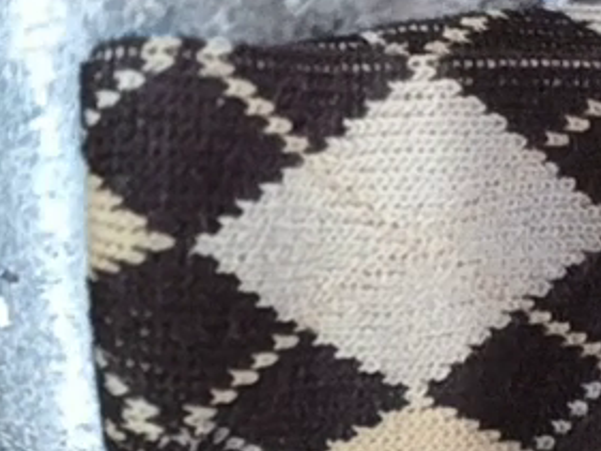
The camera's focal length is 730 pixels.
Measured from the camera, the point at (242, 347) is 0.08 metres away.
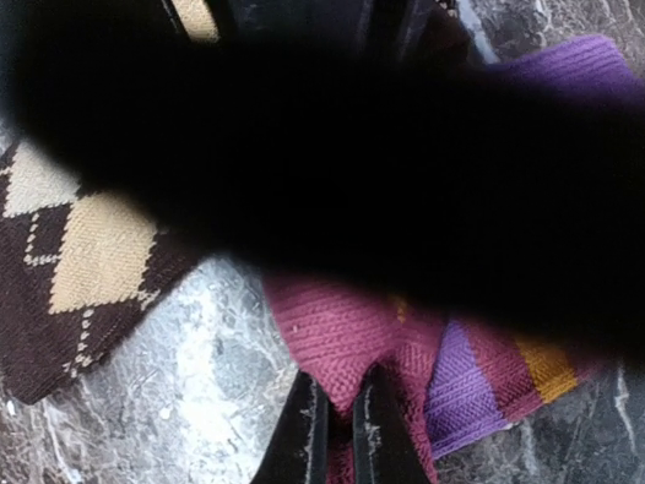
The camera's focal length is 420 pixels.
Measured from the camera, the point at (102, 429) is 0.11 metres away.
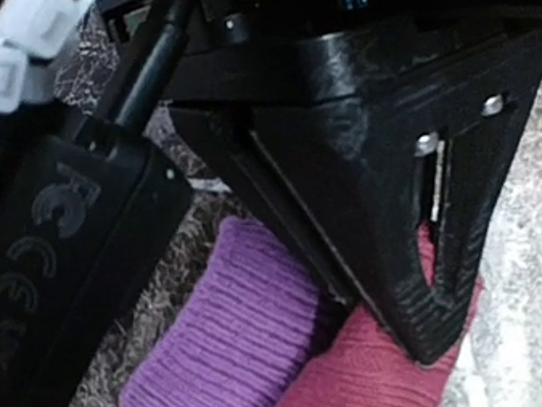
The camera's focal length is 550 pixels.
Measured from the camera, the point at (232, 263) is 0.14 metres away.
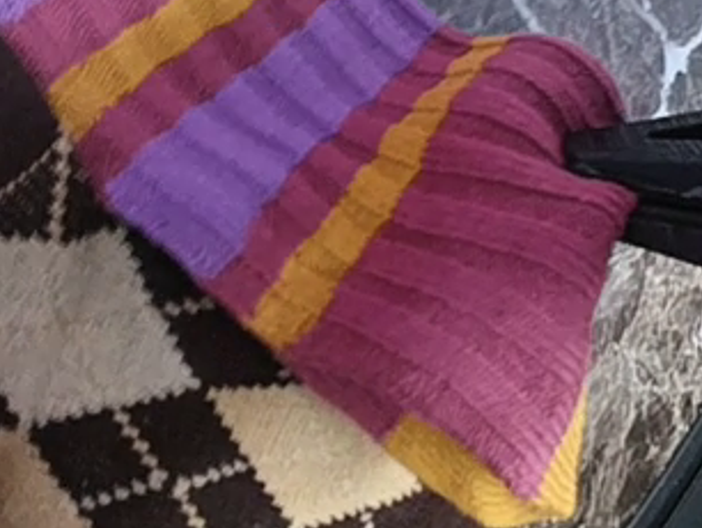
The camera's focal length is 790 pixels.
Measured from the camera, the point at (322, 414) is 0.16 metres away.
